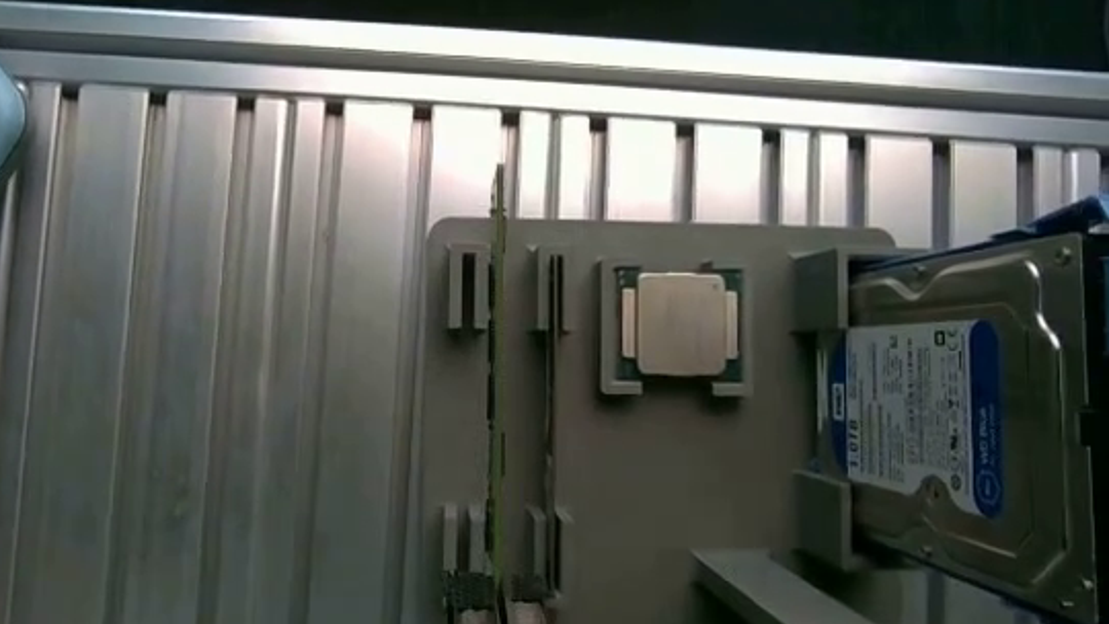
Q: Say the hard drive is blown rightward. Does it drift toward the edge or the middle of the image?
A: The edge.
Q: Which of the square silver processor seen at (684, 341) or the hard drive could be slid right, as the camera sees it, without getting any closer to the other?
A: The hard drive.
